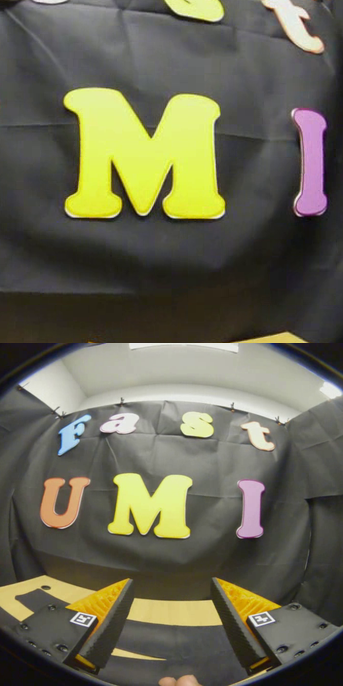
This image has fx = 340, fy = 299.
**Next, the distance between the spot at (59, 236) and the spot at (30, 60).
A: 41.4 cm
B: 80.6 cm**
A

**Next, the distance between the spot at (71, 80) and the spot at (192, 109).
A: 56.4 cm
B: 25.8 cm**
B

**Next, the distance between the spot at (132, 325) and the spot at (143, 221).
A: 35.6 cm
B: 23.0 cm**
B

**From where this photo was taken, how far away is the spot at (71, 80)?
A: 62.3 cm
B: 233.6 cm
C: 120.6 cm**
A

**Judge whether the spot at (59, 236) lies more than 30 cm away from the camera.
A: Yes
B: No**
A

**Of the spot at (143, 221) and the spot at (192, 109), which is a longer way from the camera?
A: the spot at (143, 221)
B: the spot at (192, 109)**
B

